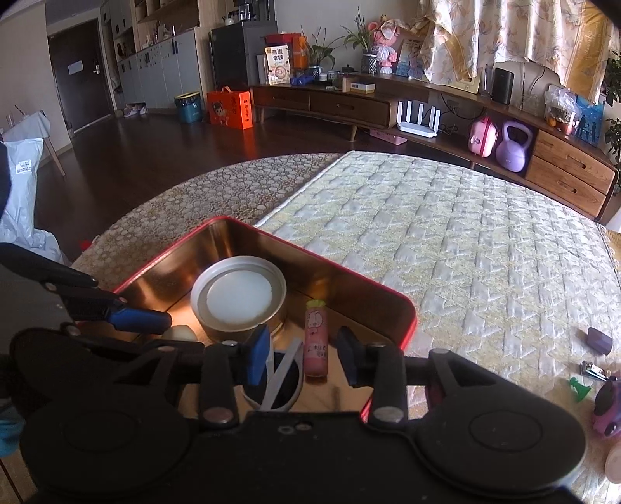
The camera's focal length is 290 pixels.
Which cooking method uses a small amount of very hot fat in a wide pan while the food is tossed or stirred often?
Sautéing
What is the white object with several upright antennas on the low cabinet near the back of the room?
It is a Wi-Fi router.
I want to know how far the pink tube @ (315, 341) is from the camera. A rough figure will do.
0.19 meters
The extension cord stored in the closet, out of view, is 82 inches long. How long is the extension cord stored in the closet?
The extension cord is 82 inches long.
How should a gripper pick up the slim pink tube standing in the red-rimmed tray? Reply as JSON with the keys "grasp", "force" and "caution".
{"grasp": "close the jaws on opposite sides of the tube's body", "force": "gentle", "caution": "lift straight up to clear the tray's rim and avoid bumping the items beside it"}
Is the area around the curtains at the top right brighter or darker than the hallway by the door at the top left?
The area around the curtains is brighter than the hallway.
